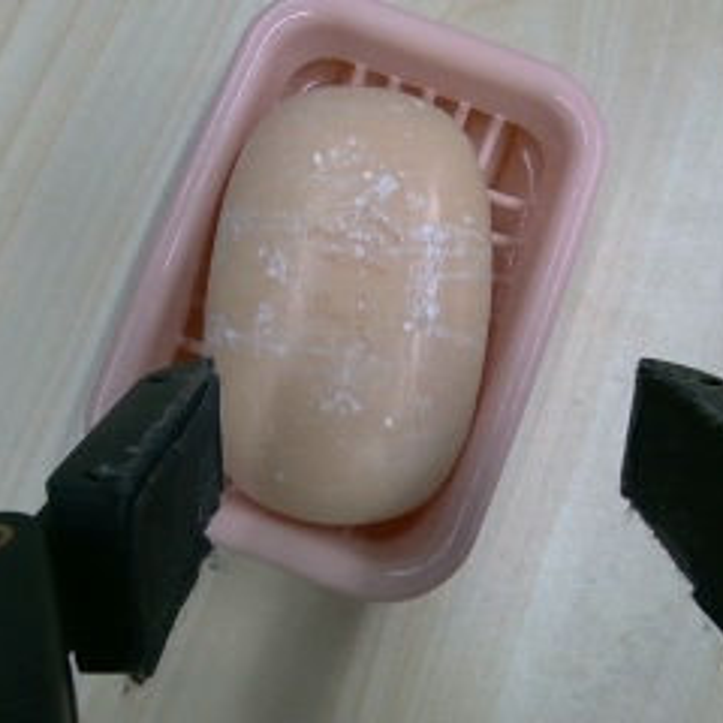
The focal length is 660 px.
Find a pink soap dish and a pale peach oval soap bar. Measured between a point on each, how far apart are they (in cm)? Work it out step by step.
Pink soap dish: pixel (317, 43), depth ≈ 15.3 cm
Pale peach oval soap bar: pixel (350, 251), depth ≈ 12.7 cm
Difference across the image ≈ 5.4 cm
Depth difference = 15.3 − 12.7 = 2.6 cm
Distance = √(difference across the image² + depth difference²) = √(5.4² + 2.6²) = 6.0 cm
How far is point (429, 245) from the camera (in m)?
0.128
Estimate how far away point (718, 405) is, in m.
0.081
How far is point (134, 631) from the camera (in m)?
0.068
